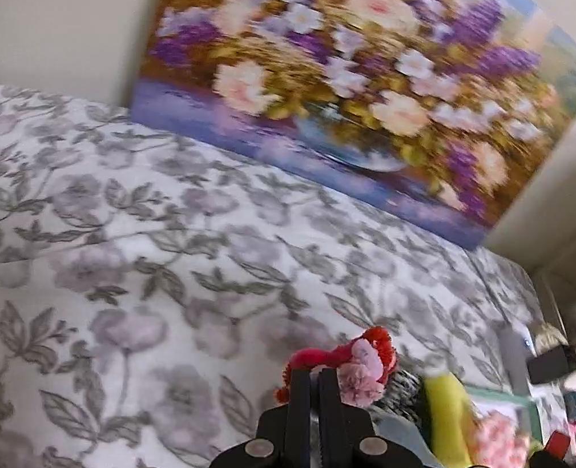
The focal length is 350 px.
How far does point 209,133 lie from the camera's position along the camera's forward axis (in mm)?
472

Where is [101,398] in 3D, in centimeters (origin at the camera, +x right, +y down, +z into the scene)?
(-15.0, 12.2, 22.6)

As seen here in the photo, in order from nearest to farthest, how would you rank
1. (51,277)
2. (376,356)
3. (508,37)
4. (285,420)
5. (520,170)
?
1. (285,420)
2. (376,356)
3. (51,277)
4. (508,37)
5. (520,170)

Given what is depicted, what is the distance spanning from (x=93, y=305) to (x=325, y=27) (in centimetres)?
39.6

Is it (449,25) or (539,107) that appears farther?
(539,107)

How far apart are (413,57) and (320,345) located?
36.5 centimetres

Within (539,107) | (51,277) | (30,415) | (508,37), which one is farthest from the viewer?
(539,107)

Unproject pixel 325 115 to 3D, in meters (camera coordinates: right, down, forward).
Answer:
(0.047, -0.160, 0.447)

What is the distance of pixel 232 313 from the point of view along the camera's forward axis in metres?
0.321

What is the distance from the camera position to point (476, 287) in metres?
0.495

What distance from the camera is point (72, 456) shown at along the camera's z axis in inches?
7.27

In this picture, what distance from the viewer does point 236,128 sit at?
46.7 cm

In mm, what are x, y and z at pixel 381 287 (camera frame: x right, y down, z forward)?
(112, 64, 409)

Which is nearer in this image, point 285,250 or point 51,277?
point 51,277

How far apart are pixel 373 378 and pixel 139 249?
278 millimetres

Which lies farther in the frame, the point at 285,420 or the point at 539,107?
the point at 539,107

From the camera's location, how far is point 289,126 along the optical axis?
46.1 cm

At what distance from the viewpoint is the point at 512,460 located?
0.248 metres

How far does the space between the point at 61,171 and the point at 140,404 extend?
0.294 meters

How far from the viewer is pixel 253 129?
466mm

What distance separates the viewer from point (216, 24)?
0.383 m

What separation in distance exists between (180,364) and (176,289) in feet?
0.245

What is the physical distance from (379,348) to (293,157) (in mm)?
389
